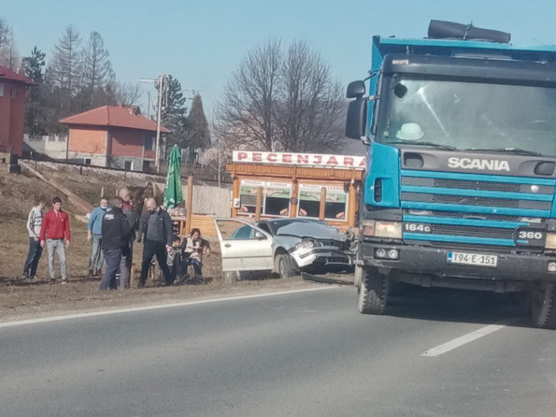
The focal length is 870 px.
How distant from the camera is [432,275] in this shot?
1096cm

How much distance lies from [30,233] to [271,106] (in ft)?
136

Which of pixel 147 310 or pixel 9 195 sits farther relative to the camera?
pixel 9 195

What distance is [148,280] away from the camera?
62.0ft

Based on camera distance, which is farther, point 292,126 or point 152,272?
point 292,126

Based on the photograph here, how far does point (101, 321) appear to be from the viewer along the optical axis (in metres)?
10.4

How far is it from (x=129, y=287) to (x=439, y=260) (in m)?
7.89

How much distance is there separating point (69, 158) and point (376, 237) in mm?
71675

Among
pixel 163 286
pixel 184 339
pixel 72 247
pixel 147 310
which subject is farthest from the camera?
pixel 72 247

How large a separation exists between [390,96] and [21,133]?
197ft

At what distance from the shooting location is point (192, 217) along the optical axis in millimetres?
31437

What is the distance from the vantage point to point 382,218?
34.1 feet

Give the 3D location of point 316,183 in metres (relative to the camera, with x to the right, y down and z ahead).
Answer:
(1.49, -0.96, 33.90)

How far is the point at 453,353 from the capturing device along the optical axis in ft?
30.4

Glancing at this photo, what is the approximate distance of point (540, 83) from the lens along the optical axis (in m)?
10.4

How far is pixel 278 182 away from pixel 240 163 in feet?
5.63

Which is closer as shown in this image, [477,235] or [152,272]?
[477,235]

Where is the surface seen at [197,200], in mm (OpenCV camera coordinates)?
(-4093, -405, 44427)

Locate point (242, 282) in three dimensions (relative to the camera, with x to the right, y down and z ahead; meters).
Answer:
(-0.68, 1.42, 16.66)

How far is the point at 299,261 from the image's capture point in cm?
1776

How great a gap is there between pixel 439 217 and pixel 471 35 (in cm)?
365

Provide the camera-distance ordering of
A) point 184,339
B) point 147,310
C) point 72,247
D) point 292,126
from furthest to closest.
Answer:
point 292,126, point 72,247, point 147,310, point 184,339

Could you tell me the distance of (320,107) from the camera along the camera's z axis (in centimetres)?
5867
